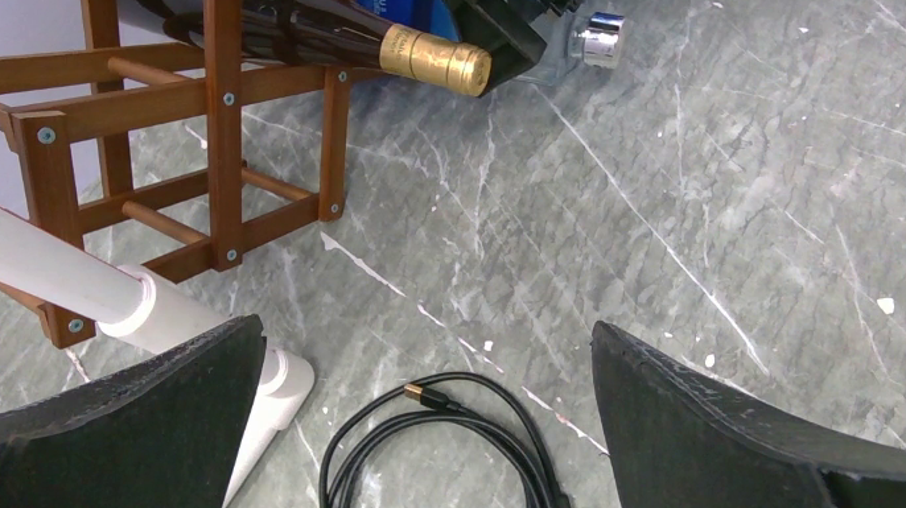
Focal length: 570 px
Suppose two copies of the bottle at (304, 25) slid sideways at the same speed in opposite directions. Which way, left or right, is the one that exits the photo first going? left
The bottle at (304, 25) never gets reached by a sideways scan starting at the image centre if the scan goes which way, left or right? right
